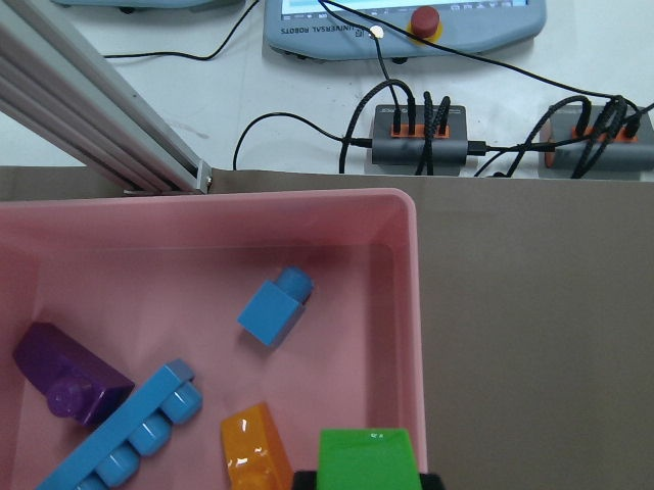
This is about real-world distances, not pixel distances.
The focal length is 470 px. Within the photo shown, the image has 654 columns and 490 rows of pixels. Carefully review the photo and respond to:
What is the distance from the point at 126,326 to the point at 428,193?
0.268 metres

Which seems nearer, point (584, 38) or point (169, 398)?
point (169, 398)

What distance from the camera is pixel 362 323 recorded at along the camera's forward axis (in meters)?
0.362

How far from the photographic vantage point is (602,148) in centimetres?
40.1

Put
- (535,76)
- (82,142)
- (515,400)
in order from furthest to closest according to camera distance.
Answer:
1. (535,76)
2. (515,400)
3. (82,142)

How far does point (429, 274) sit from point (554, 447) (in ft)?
0.483

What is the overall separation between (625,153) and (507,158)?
0.104 metres

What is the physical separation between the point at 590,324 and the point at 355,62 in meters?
0.365

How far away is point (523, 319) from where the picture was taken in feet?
1.147

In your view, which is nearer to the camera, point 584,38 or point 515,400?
point 515,400

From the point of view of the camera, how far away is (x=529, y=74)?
19.63 inches

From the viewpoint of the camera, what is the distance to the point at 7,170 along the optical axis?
435 mm

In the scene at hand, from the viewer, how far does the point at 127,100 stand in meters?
0.275

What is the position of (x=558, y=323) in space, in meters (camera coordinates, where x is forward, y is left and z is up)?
(0.346, -0.169, -0.058)

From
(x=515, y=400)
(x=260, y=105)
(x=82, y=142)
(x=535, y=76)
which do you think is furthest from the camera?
(x=260, y=105)

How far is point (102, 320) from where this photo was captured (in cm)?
38.8

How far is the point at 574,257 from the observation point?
0.355 m

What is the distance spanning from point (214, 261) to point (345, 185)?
0.413 ft

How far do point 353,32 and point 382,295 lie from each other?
0.306 meters

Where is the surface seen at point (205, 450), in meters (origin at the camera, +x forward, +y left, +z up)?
(0.356, 0.092, -0.157)

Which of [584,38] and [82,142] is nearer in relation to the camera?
[82,142]

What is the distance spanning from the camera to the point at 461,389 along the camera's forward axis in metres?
0.343

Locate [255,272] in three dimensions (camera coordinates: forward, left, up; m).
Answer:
(0.382, 0.058, -0.023)
